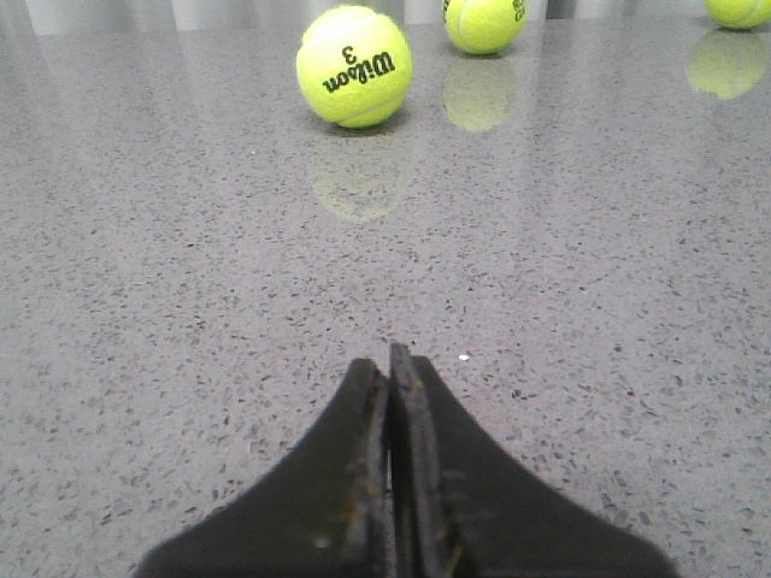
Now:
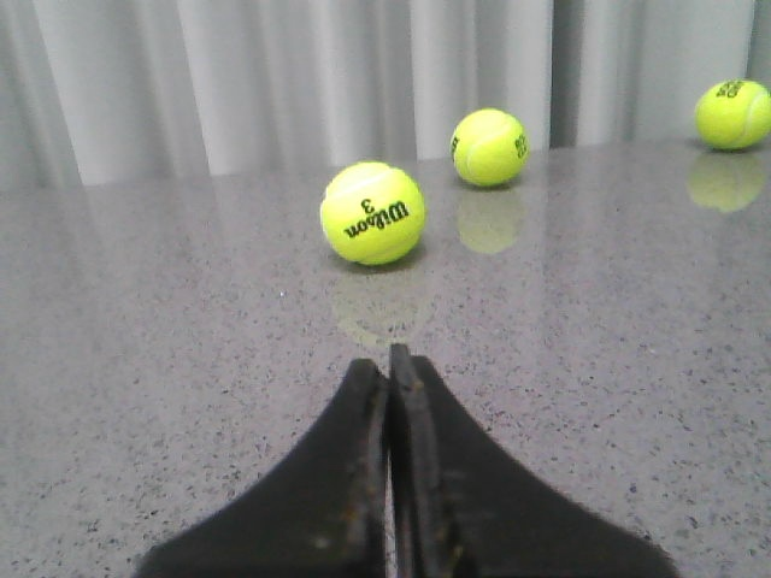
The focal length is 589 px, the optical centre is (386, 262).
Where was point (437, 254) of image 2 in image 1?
[423, 120]
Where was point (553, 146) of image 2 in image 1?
[550, 17]
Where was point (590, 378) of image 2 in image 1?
[578, 244]
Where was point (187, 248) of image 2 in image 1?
[150, 103]
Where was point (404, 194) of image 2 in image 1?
[390, 44]
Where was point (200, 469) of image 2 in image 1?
[164, 317]
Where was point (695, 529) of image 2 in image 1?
[677, 386]
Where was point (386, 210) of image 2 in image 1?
[369, 61]
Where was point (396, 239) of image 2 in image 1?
[380, 96]
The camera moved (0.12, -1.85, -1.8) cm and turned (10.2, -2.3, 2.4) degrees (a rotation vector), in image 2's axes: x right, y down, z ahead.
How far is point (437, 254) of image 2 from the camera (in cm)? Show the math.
In image 1: (423, 120)
Lens distortion: small
Corrected for the turn = (423, 120) rotated by (-10.2, 2.3, -2.4) degrees = (442, 225)
Shift in y = 225 - 254 = -29 px
Pixels from centre = 225 - 262 = -37 px
Depth = (focal length · move down - pixels from centre · move ahead) / shift = (589 · (-1.85) - (-37) · (-1.8)) / (-29) = (-1089.65 - 66.6) / (-29) = -1156.25 / (-29) = 39.9 cm
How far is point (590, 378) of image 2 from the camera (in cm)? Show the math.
In image 1: (578, 244)
Lens distortion: small
Corrected for the turn = (578, 244) rotated by (-10.2, 2.3, -2.4) degrees = (608, 341)
Shift in y = 341 - 378 = -37 px
Pixels from centre = 341 - 262 = 79 px
Depth = (focal length · move down - pixels from centre · move ahead) / shift = (589 · (-1.85) - 79 · (-1.8)) / (-37) = (-1089.65 - (-142.2)) / (-37) = -947.45 / (-37) = 25.6 cm
